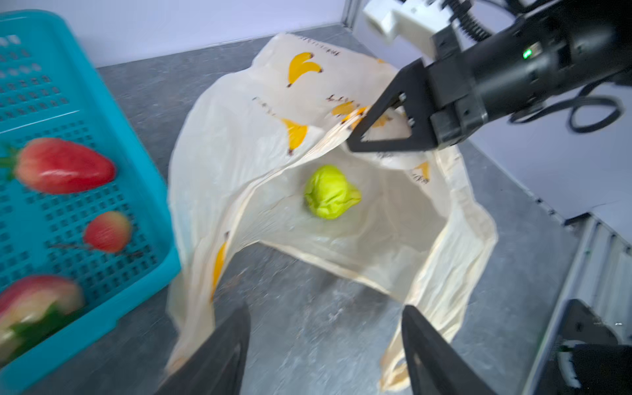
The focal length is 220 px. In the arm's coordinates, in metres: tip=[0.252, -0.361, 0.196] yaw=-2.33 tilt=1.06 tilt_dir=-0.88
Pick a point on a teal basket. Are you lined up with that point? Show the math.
Teal basket: at (56, 99)
Spot straight below the gripper: (282, 340)
Error right in the picture ~ -0.323 m
Error up in the picture ~ 0.255 m
Picture right, in the arm's axes = (cos(yaw), sin(yaw)) = (cos(-2.33), sin(-2.33)) = (-0.688, -0.725)
Picture up, in the arm's axes = (-sin(yaw), cos(yaw)) = (0.725, -0.688)
Move = error right * picture right + error up * picture up = -0.323 * (-0.688, -0.725) + 0.255 * (0.725, -0.688) = (0.407, 0.059) m
Target = tip + move = (0.252, -0.361) + (0.407, 0.059) = (0.659, -0.302) m
Length of the move = sqrt(0.407**2 + 0.059**2) = 0.411 m
Lined up (within 0.02 m)? 0.411 >= 0.02, so no
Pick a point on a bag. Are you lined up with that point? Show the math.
Bag: at (268, 125)
Spot straight below the gripper: (282, 340)
Error right in the picture ~ -0.037 m
Error up in the picture ~ 0.159 m
Picture right, in the arm's axes = (cos(yaw), sin(yaw)) = (cos(-2.33), sin(-2.33)) = (-0.688, -0.725)
Picture up, in the arm's axes = (-sin(yaw), cos(yaw)) = (0.725, -0.688)
Move = error right * picture right + error up * picture up = -0.037 * (-0.688, -0.725) + 0.159 * (0.725, -0.688) = (0.141, -0.083) m
Target = tip + move = (0.252, -0.361) + (0.141, -0.083) = (0.393, -0.444) m
Length of the move = sqrt(0.141**2 + (-0.083)**2) = 0.164 m
Lined up (within 0.02 m)? 0.164 >= 0.02, so no
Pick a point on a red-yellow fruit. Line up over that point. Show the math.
Red-yellow fruit: at (108, 231)
Spot straight below the gripper: (282, 340)
Error right in the picture ~ -0.185 m
Error up in the picture ~ 0.088 m
Picture right, in the arm's axes = (cos(yaw), sin(yaw)) = (cos(-2.33), sin(-2.33)) = (-0.688, -0.725)
Picture up, in the arm's axes = (-sin(yaw), cos(yaw)) = (0.725, -0.688)
Move = error right * picture right + error up * picture up = -0.185 * (-0.688, -0.725) + 0.088 * (0.725, -0.688) = (0.191, 0.074) m
Target = tip + move = (0.252, -0.361) + (0.191, 0.074) = (0.443, -0.287) m
Length of the move = sqrt(0.191**2 + 0.074**2) = 0.205 m
Lined up before moving (within 0.02 m)? 0.205 >= 0.02, so no
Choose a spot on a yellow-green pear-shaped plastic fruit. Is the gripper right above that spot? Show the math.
Yellow-green pear-shaped plastic fruit: at (332, 195)
Spot straight below the gripper: (282, 340)
Error right in the picture ~ 0.046 m
Error up in the picture ~ 0.147 m
Picture right, in the arm's axes = (cos(yaw), sin(yaw)) = (cos(-2.33), sin(-2.33)) = (-0.688, -0.725)
Picture up, in the arm's axes = (-sin(yaw), cos(yaw)) = (0.725, -0.688)
Move = error right * picture right + error up * picture up = 0.046 * (-0.688, -0.725) + 0.147 * (0.725, -0.688) = (0.075, -0.134) m
Target = tip + move = (0.252, -0.361) + (0.075, -0.134) = (0.327, -0.495) m
Length of the move = sqrt(0.075**2 + (-0.134)**2) = 0.154 m
Lined up (within 0.02 m)? 0.154 >= 0.02, so no
